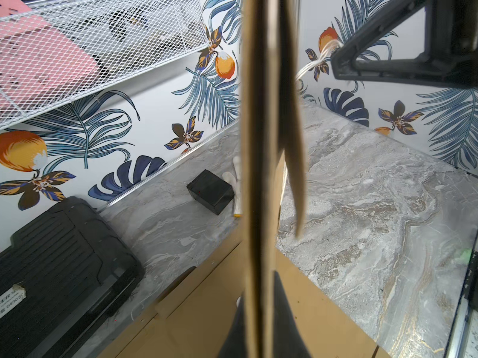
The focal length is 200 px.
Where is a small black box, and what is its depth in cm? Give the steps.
Location: (210, 190)
Edges: (194, 178), (228, 203)
Apparent span = √((228 - 194)² + (203 - 178)²) = 42 px
Actual span ≈ 11.1 cm
Distance from the camera = focal length · actual span / apparent span = 200 · 11.1 / 42 = 52.9 cm
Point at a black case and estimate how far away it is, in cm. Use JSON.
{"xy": [79, 272], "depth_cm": 36.2}
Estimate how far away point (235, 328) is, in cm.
6.3
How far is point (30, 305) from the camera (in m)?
0.332
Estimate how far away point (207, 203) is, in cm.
49.7
